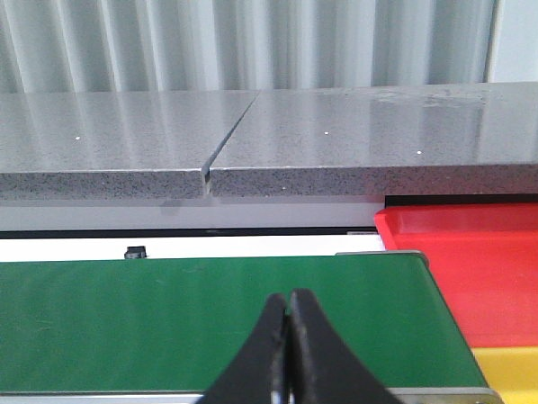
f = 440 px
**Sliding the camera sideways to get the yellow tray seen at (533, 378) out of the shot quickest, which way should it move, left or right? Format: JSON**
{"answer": "left"}

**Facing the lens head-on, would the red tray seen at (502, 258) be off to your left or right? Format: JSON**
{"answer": "left"}

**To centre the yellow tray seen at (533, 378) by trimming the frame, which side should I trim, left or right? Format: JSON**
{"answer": "left"}

